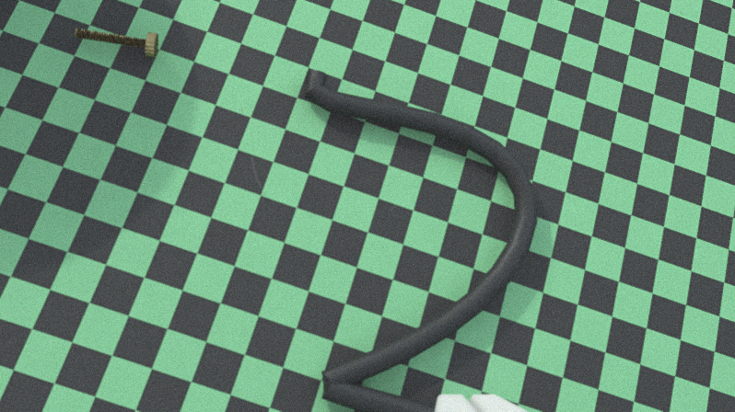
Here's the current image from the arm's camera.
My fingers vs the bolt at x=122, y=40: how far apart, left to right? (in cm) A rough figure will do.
9 cm to the left
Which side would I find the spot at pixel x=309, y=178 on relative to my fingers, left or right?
left
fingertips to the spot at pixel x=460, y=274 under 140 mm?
yep
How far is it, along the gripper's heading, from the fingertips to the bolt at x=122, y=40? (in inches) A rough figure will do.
roughly 4 in
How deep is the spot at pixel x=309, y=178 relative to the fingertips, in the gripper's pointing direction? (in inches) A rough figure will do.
roughly 3 in
